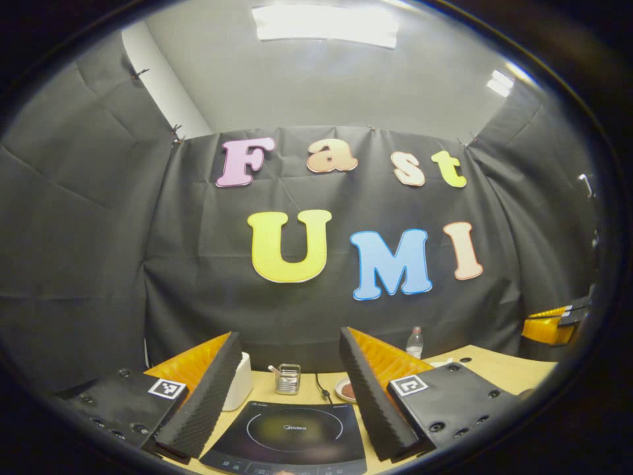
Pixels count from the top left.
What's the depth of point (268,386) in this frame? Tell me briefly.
Relative to the camera, point (268,386) sits at a depth of 56.3cm.

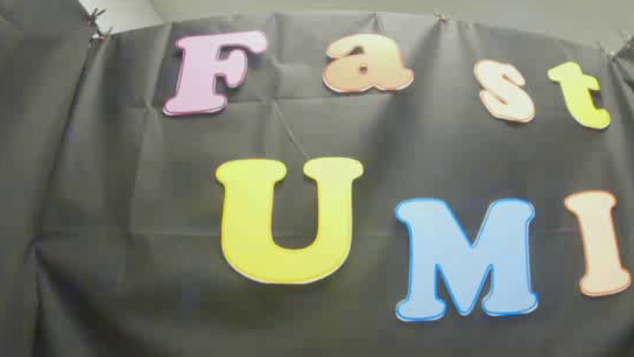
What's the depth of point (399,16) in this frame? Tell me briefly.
Relative to the camera, point (399,16) sits at a depth of 122.3cm.

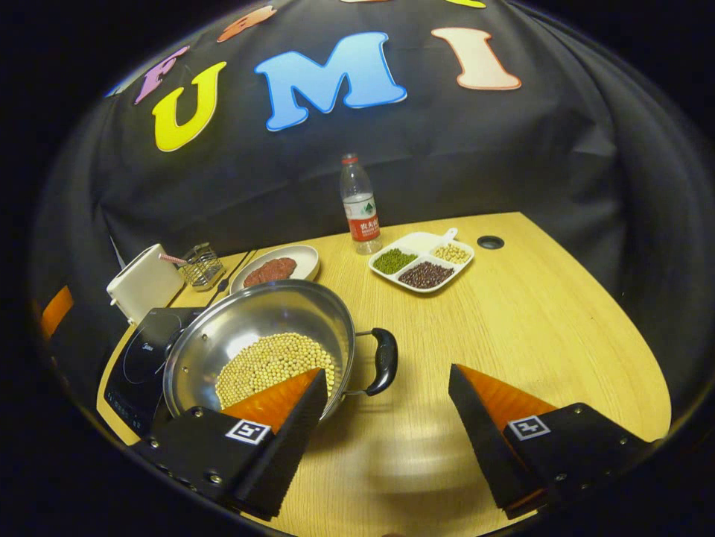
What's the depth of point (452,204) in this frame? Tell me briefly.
Relative to the camera, point (452,204) sits at a depth of 54.0cm.

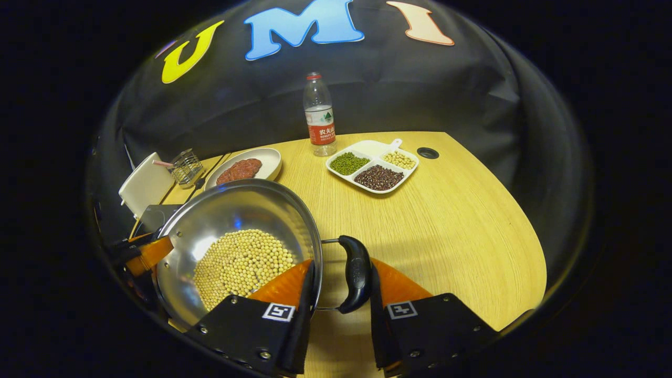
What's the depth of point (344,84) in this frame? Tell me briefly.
Relative to the camera, point (344,84) sits at a depth of 37.5cm.

